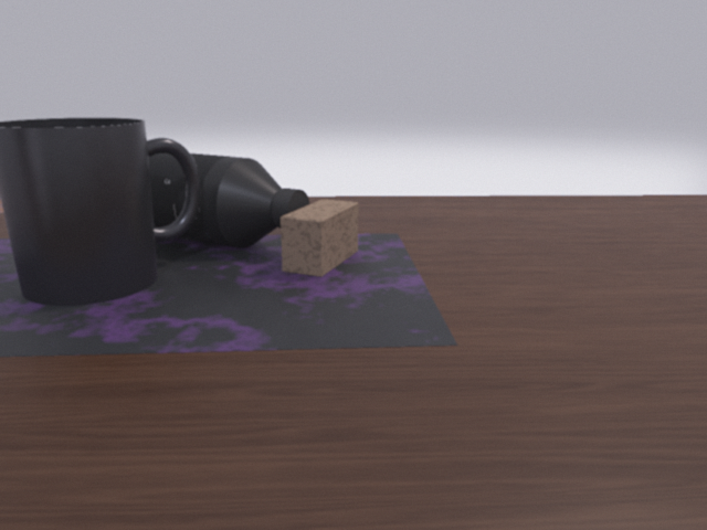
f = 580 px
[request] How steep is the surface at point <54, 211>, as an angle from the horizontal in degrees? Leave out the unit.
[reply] 89
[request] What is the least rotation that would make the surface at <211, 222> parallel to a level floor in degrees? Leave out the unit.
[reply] 76
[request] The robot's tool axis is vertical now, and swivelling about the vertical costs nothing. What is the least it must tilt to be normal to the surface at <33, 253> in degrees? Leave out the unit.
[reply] 88
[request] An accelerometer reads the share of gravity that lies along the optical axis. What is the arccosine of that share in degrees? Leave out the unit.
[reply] 72
